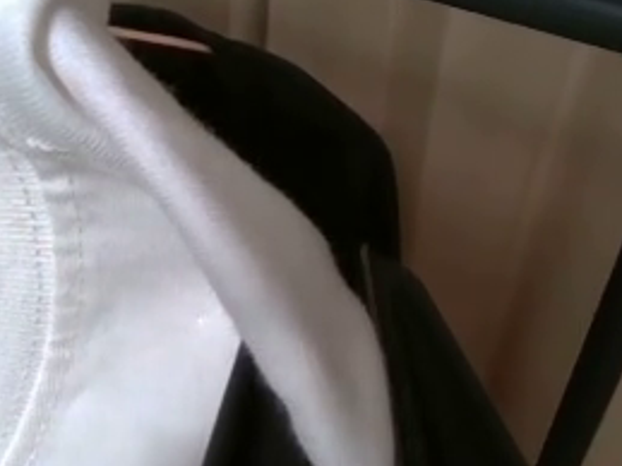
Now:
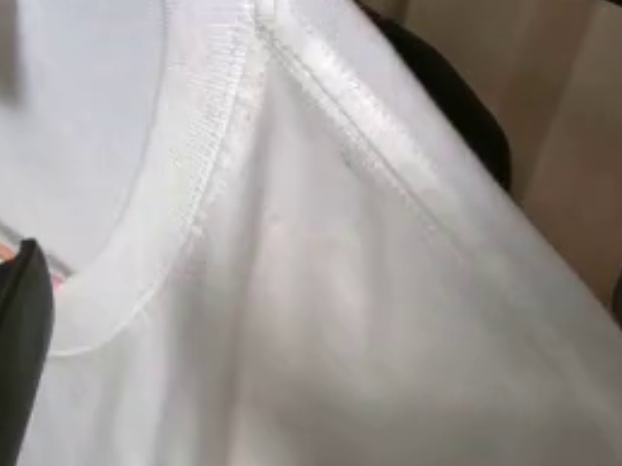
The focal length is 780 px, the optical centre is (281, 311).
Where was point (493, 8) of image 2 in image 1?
[360, 5]
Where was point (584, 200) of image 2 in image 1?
[484, 182]
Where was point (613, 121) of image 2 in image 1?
[496, 100]
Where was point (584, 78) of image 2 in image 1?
[460, 61]
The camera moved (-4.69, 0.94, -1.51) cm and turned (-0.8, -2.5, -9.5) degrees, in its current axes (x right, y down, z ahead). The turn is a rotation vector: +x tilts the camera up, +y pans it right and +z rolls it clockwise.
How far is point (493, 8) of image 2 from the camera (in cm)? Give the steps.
Same point in image 1: (360, 5)
Lens distortion: small
Corrected for the turn = (360, 5) rotated by (0.8, 2.5, 9.5) degrees = (446, 11)
Parallax in x = 446 − 493 = -47 px
Pixels from centre = 446 − 281 = 165 px
Depth = (focal length × move right − pixels from centre × move ahead) / parallax = (780 × (-4.69) − 165 × (-1.51)) / (-47) = (-3658.2 − (-249.15)) / (-47) = -3409.05 / (-47) = 72.5 cm
